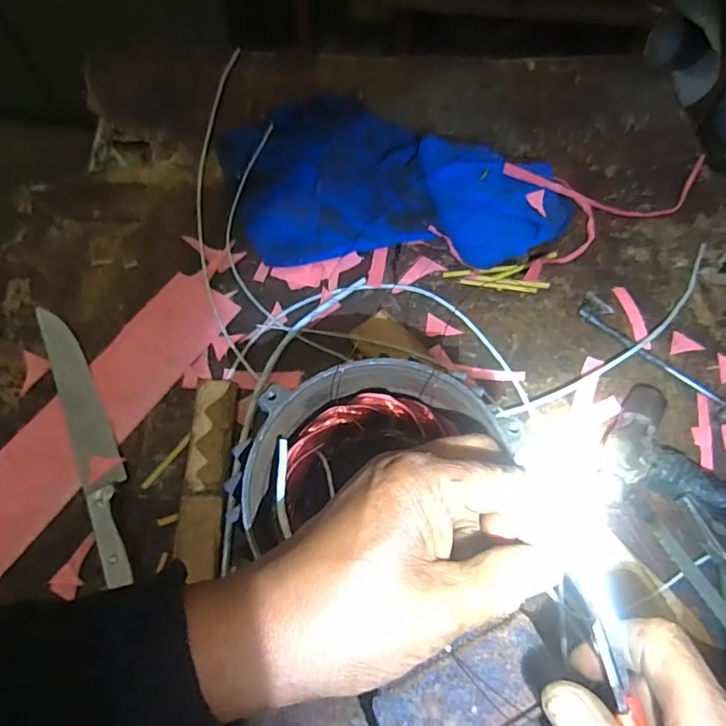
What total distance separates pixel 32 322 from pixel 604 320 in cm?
51.5

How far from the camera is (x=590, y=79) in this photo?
2.127 feet

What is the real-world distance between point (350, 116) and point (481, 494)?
499 millimetres

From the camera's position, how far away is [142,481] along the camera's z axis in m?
0.441

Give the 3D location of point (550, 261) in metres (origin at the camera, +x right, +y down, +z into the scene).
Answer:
(0.187, -0.101, 0.530)

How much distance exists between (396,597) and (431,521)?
30mm

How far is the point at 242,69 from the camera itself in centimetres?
65.3

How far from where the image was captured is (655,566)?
40.4cm

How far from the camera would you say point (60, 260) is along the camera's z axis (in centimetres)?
53.0

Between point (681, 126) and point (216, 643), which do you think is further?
point (681, 126)

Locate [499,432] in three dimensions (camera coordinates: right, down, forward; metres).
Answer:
(0.073, 0.037, 0.289)

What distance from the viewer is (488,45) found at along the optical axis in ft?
3.969

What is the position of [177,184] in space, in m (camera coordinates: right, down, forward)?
(-0.188, -0.183, 0.571)

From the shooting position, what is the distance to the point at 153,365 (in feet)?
1.592

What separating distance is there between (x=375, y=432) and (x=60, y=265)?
368 mm

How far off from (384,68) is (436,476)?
0.573 meters

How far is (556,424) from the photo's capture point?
454mm

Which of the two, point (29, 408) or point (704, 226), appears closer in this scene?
point (29, 408)

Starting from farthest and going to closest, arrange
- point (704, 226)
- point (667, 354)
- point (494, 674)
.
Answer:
point (704, 226) > point (667, 354) > point (494, 674)

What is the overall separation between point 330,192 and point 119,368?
10.15 inches

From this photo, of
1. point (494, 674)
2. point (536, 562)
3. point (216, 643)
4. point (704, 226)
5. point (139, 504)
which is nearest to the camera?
point (216, 643)

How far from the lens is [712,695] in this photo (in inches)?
8.00

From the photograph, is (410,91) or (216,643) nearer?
(216,643)
